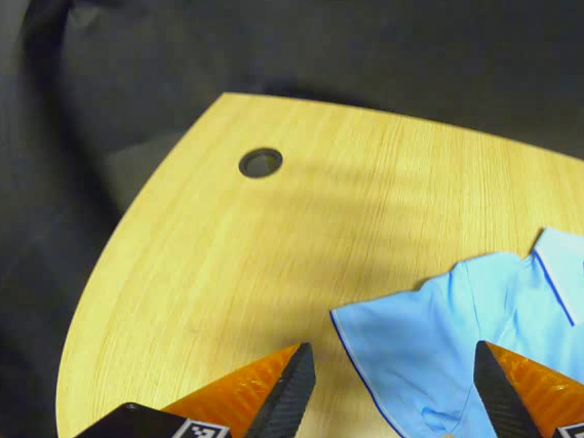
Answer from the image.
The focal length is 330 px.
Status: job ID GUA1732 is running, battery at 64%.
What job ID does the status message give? The job ID is GUA1732.
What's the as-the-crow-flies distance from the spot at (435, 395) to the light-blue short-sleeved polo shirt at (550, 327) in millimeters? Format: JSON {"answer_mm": 147}
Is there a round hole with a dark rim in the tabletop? Yes, there is.
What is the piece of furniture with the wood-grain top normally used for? It is a table, normally used for putting things on or working at.
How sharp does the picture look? The picture looks rather soft, with little fine detail.
